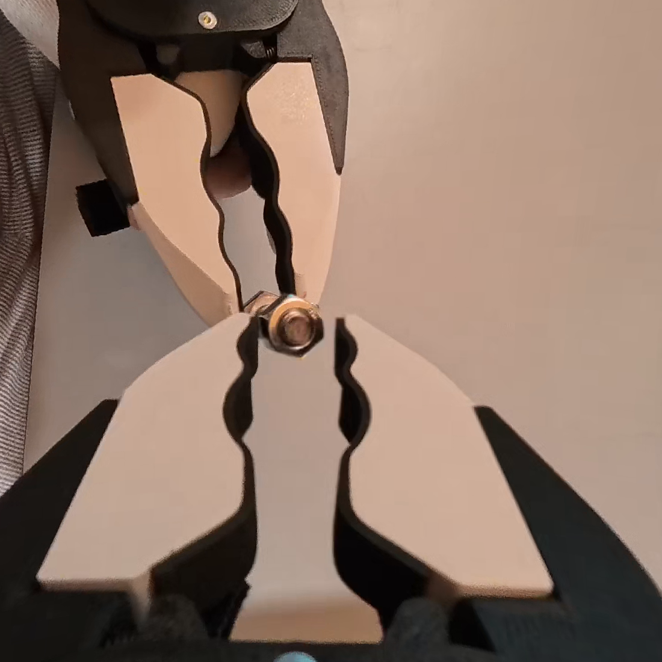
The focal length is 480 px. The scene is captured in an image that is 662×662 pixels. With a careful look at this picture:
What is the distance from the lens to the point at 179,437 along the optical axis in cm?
8.4

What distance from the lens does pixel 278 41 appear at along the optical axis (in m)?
0.170

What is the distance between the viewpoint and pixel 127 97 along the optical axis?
150 mm

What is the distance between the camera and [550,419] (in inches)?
13.47

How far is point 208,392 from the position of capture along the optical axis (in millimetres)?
95

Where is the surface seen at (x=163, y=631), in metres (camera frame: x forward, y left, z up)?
(0.055, 0.020, -0.036)

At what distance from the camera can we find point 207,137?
0.157 metres

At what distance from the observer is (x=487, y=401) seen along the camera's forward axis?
328mm

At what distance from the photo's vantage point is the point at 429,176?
32.8 centimetres

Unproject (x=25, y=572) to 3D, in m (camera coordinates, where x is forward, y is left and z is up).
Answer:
(0.060, 0.041, -0.032)

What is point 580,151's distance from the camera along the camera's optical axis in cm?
36.5

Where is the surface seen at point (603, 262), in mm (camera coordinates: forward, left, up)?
(365, -193, 48)
